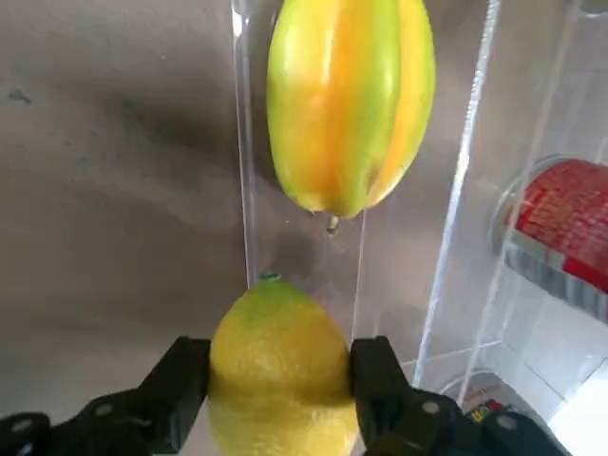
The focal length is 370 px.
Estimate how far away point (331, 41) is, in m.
0.126
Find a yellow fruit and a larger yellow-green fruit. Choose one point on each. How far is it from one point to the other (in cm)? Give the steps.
Yellow fruit: at (278, 367), depth ≈ 11.8 cm
Larger yellow-green fruit: at (351, 104), depth ≈ 13.0 cm
Offset across the image ≈ 9.2 cm
Depth offset = 13.0 - 11.8 = 1.2 cm
Distance = sqrt(offset across the image^2 + depth offset^2) = sqrt(9.2^2 + 1.2^2) = 9.3 cm
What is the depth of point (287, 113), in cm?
13.7
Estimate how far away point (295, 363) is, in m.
0.119
